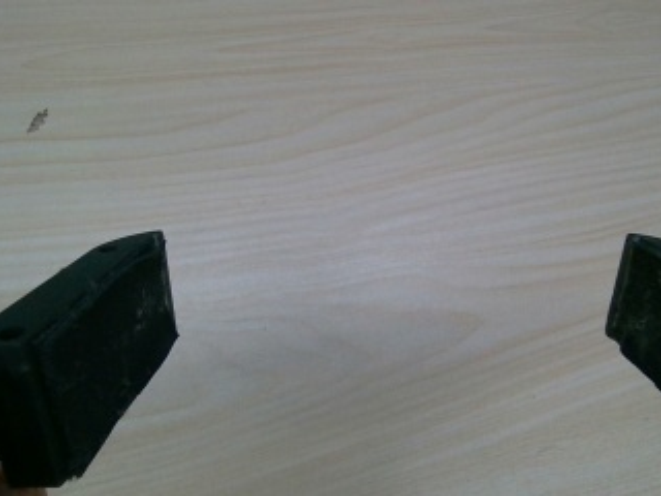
In terms of distance to the camera, which is greater: the spot at [399, 424] or the spot at [168, 91]?
spot at [168, 91]
Can you estimate how far the spot at [168, 91] is from the spot at [659, 112]? I need it in centimeters. Leave out the unit.
30.5
closer one? the spot at [659, 112] / the spot at [589, 451]
spot at [589, 451]
Please tell me the depth of the spot at [556, 246] as seen from the camera. I need it in centimeters. Leave out the unit.
22.6
In the actual world, the spot at [399, 424] is how far from the spot at [589, 451]? I need it in centimeters. Leave out the unit.
8.3
How far does the spot at [595, 339] lie from the point of view of this shot? I need it in centimeters. Leave out the unit.
20.6
